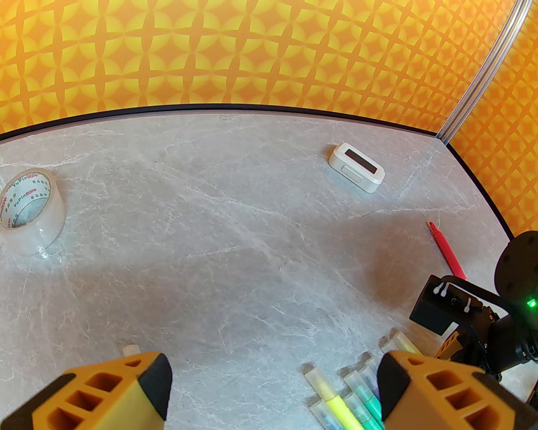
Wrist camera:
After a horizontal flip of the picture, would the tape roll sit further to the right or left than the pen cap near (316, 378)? Right.
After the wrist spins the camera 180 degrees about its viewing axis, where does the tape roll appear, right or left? Right.
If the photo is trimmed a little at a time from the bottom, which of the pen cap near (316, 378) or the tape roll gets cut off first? The pen cap.
